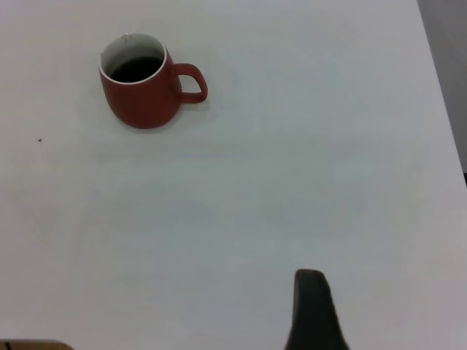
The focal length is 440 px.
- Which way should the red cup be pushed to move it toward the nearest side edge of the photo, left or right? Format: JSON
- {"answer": "left"}
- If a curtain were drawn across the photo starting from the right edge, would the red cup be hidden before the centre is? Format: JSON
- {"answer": "no"}
